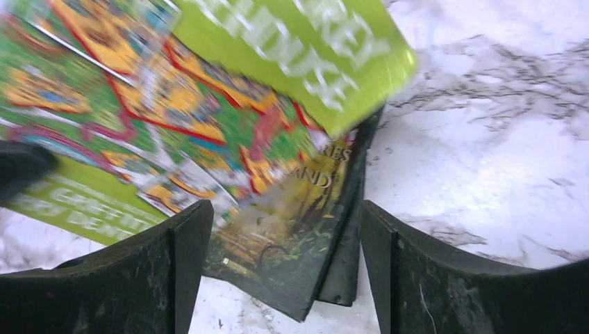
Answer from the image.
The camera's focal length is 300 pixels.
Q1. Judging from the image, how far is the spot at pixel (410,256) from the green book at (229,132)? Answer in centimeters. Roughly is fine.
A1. 9

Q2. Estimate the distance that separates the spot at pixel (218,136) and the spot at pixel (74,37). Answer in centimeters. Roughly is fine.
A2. 6

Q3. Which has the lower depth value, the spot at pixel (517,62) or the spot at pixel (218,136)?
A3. spot at pixel (218,136)

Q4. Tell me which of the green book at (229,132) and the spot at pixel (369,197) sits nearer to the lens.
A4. green book at (229,132)

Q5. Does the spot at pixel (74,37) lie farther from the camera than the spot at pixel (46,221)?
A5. no

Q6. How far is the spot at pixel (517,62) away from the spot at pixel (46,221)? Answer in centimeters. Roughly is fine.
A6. 33

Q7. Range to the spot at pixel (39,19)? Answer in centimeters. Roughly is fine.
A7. 11

